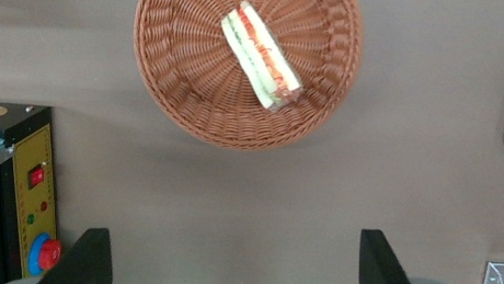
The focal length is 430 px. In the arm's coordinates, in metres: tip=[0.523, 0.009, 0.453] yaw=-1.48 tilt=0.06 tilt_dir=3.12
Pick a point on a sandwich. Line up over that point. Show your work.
Sandwich: at (259, 56)
Going straight down, the gripper lands at: (260, 78)
Offset right in the image ≈ -0.002 m
Offset up in the image ≈ 0.024 m
Image right, in the arm's axes = (cos(yaw), sin(yaw)) = (cos(-1.48), sin(-1.48)) = (0.091, -0.996)
Image up, in the arm's axes = (-sin(yaw), cos(yaw)) = (0.996, 0.091)
Move = offset right · image right + offset up · image up = -0.002 · (0.091, -0.996) + 0.024 · (0.996, 0.091) = (0.024, 0.004) m
Goal = tip + move = (0.523, 0.009) + (0.024, 0.004) = (0.547, 0.013) m
Length of the move = √(0.024² + 0.004²) = 0.024 m
Lined up before moving (within 0.02 m)? 0.024 ≥ 0.02, so no
